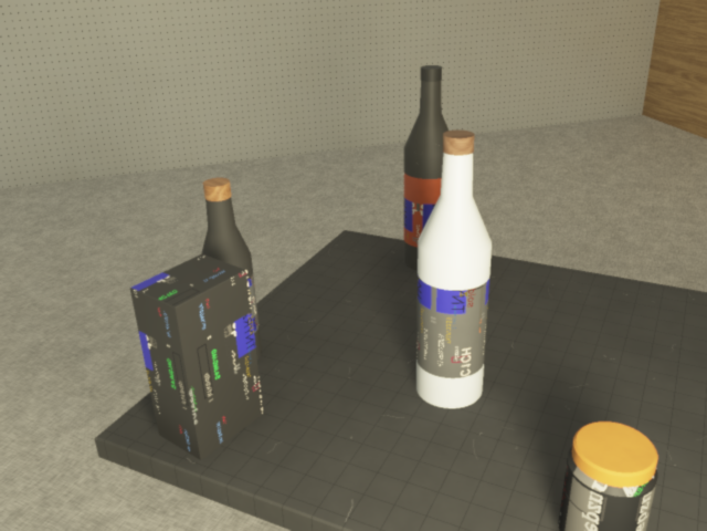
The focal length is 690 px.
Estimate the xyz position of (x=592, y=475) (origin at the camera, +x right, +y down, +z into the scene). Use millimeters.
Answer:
(190, 166, 551)

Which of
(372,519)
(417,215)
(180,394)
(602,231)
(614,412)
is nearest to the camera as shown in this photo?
(372,519)

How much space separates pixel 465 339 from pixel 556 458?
14.9 centimetres

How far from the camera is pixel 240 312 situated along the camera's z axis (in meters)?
0.70

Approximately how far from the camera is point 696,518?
625 mm

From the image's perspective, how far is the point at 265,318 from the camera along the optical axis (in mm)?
961

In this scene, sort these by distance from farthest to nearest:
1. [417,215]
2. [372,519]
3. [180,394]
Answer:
[417,215]
[180,394]
[372,519]

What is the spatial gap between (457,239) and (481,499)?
0.816 feet

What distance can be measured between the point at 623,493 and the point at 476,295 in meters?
0.24

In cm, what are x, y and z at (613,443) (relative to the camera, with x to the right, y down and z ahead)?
(21.3, 14.5, 56.9)

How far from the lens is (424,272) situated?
71.9cm

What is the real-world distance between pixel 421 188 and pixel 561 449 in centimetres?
44.1

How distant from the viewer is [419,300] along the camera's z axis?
74.5 centimetres

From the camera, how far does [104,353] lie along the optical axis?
212.0 centimetres

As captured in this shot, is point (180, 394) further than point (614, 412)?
No

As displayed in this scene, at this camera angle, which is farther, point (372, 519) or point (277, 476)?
point (277, 476)

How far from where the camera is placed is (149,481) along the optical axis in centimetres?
162.8

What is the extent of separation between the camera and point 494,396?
0.79 m

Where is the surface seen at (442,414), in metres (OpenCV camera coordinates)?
(0.098, 0.164, 0.765)

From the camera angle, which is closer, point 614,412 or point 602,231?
point 614,412

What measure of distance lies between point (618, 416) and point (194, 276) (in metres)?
0.47

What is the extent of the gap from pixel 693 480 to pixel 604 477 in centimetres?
18.2

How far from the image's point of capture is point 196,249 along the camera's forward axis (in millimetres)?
2770
